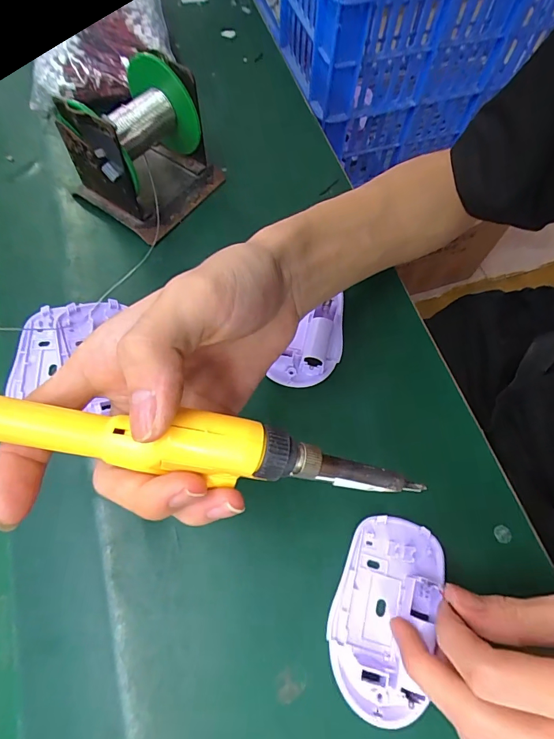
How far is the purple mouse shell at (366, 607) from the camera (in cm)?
22.0
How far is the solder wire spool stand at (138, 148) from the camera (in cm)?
29.4
